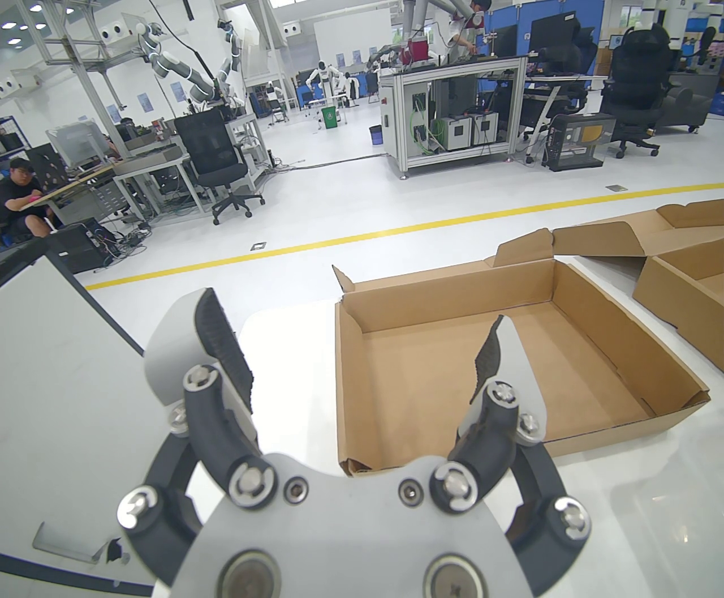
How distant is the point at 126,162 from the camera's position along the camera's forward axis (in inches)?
118.64

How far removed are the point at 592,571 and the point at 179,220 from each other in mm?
3928

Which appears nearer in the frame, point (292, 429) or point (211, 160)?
point (292, 429)

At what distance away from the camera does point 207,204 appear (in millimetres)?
3279

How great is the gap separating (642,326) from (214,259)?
8.343ft

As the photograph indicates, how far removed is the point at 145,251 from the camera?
2.69m

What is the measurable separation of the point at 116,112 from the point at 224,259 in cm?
359.3

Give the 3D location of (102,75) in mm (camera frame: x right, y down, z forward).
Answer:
(-3342, -3020, 3201)

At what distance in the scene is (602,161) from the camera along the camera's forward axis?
2.35m

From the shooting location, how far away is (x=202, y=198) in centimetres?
341.3

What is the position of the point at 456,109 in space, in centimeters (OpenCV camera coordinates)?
(114.0, -213.2, 288.9)

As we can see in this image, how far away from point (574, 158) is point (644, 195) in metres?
0.72

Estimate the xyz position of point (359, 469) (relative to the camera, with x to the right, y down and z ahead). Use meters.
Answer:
(0.006, 0.144, 0.231)

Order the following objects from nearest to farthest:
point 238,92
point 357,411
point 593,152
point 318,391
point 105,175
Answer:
point 357,411 → point 318,391 → point 593,152 → point 105,175 → point 238,92

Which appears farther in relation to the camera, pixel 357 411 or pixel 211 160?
pixel 211 160

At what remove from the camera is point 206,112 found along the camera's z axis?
264.8 centimetres

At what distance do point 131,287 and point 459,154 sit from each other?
3.35 m

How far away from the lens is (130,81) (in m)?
3.35

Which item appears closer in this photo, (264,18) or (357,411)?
(357,411)

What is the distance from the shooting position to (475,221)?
201.2 cm

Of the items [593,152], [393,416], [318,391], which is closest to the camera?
[393,416]

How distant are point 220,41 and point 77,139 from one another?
7.303ft

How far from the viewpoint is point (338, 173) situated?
3420 millimetres
